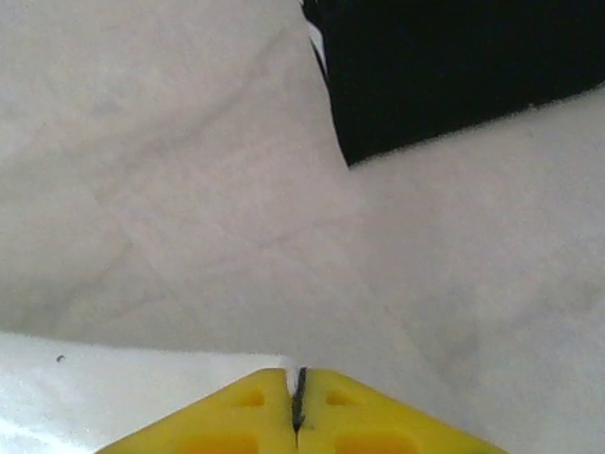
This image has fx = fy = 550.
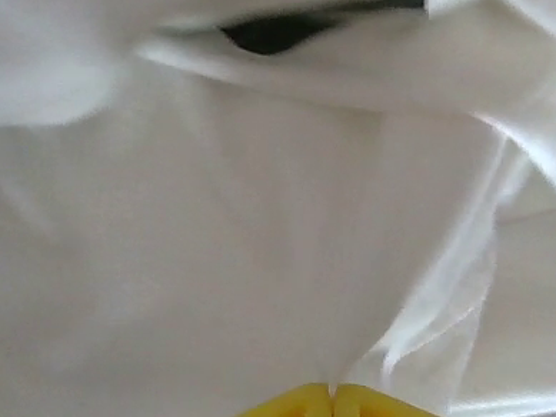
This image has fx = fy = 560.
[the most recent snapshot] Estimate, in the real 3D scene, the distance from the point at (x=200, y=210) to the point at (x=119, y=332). about 39 millimetres
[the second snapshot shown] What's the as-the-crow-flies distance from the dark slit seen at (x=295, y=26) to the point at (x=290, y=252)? about 57 millimetres
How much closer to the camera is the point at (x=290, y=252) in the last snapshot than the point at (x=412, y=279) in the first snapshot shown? 36 millimetres
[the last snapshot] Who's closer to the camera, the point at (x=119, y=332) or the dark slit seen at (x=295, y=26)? the dark slit seen at (x=295, y=26)
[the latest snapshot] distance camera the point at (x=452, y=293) about 139 millimetres
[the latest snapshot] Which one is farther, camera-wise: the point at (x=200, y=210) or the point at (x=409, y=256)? the point at (x=200, y=210)
